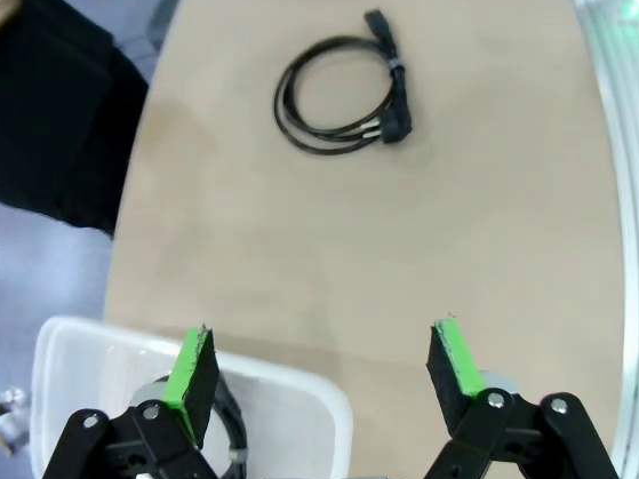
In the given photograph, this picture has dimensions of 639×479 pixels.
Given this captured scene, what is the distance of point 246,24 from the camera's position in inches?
20.90

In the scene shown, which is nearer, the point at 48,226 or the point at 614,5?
the point at 614,5

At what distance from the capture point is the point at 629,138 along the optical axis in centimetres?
49.9

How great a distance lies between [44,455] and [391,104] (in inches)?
21.43

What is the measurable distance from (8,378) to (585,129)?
2438mm

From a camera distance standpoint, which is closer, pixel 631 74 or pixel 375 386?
pixel 375 386

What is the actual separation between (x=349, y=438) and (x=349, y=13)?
493 millimetres

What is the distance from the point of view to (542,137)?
1.293 feet

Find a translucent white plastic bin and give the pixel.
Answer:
(303,399)

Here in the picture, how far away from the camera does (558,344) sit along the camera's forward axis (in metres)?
0.35

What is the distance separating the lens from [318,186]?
444 mm

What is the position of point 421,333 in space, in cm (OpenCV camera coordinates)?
(9.7, 9.0, 38.3)

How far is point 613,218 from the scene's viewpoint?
356mm

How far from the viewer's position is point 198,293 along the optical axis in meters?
0.45

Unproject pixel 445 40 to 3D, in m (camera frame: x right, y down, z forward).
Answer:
(0.153, -0.241, 0.449)

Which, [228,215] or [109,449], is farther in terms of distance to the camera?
[228,215]

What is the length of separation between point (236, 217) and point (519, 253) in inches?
11.99

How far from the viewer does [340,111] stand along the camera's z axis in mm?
459
